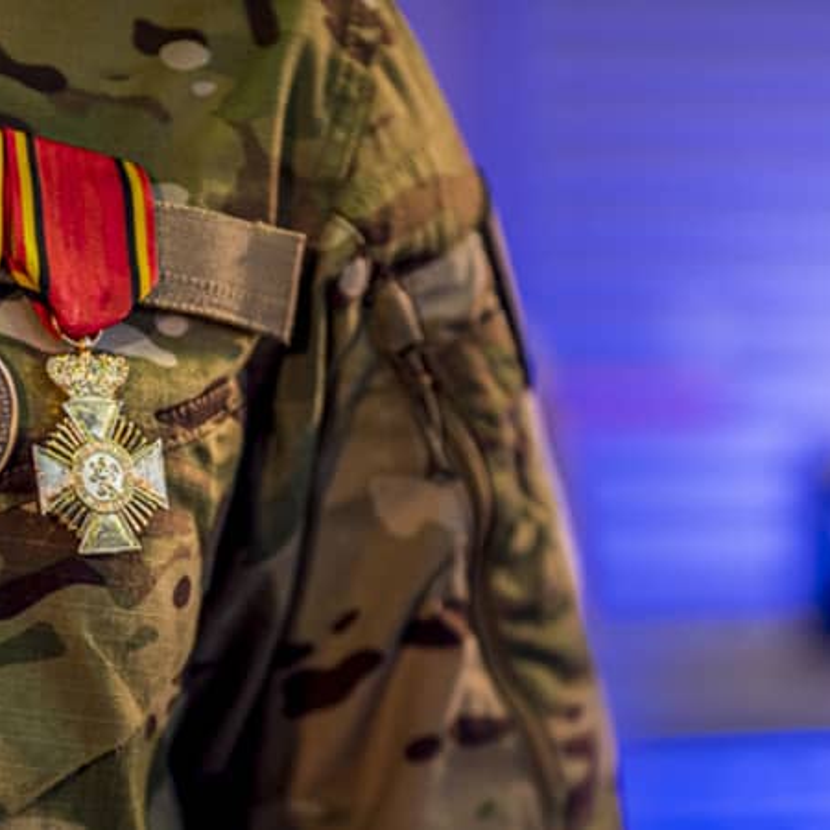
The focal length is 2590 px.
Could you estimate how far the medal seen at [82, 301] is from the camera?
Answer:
0.594 m
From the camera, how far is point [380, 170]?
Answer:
0.631 m
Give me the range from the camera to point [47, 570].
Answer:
0.588 m
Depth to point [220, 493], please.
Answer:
0.615 m
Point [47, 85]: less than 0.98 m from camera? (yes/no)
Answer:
Yes
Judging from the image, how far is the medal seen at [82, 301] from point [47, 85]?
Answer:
0.058 m
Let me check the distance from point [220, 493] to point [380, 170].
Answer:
0.089 m
